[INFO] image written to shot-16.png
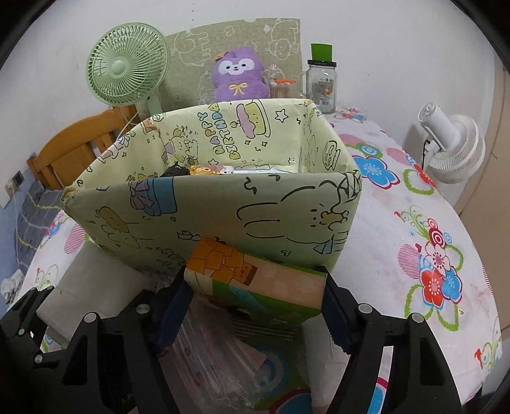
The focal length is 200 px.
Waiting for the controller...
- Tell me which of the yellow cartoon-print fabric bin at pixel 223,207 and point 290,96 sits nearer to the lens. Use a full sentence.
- Between the yellow cartoon-print fabric bin at pixel 223,207 and point 290,96, the lens is nearest to the yellow cartoon-print fabric bin at pixel 223,207.
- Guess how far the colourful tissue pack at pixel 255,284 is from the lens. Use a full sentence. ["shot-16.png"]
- From the lens, the colourful tissue pack at pixel 255,284 is about 9.1 cm away.
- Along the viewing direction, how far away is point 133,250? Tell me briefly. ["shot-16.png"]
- Point 133,250 sits 12.7 cm from the camera.
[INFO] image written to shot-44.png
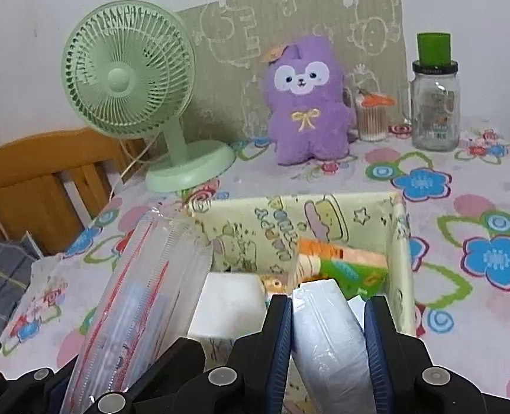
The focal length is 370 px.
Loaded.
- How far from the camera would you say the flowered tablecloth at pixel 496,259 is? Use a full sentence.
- Along the camera's viewing axis, the flowered tablecloth at pixel 496,259 is 31.0 cm out.
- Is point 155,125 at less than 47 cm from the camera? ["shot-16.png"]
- yes
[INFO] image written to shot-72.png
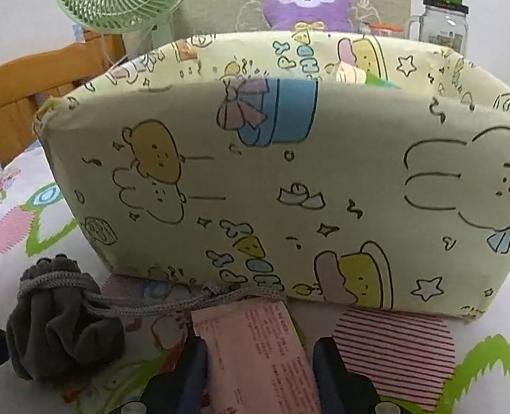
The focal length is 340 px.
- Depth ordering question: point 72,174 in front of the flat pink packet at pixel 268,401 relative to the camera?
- no
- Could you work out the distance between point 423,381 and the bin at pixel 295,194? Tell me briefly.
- Straight-line distance, point 423,381 to the bin at pixel 295,194: 9.4 cm.
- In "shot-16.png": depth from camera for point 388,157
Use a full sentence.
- The estimated depth of point 388,157 from the camera is 27.2 cm.
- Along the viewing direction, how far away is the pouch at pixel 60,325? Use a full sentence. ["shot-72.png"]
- The distance between the lens and the pouch at pixel 60,325 is 11.9 cm.
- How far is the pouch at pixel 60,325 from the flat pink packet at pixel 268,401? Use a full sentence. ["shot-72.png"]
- In the real scene, the pouch at pixel 60,325 and the flat pink packet at pixel 268,401 are separated by 9.1 cm, point to point.
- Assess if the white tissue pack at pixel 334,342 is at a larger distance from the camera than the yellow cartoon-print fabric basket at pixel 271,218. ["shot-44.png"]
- no
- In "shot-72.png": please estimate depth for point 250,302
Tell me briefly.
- The image puts point 250,302 at a depth of 14.4 cm.
